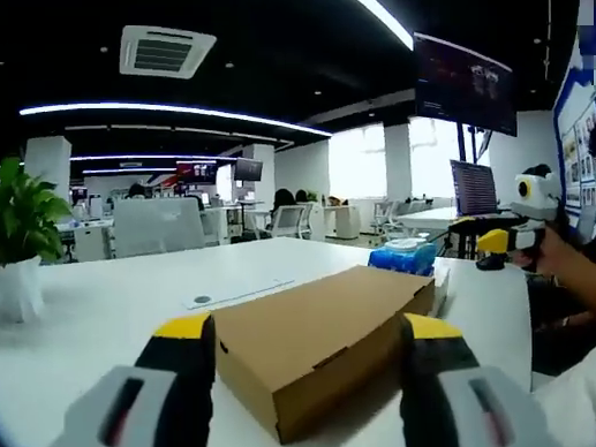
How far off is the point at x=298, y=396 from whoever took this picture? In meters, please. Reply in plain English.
From the lens, the point at x=298, y=396 is about 0.157 m away.
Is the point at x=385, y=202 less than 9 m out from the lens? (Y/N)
Y.
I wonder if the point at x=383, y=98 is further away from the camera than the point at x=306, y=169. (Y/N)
N.
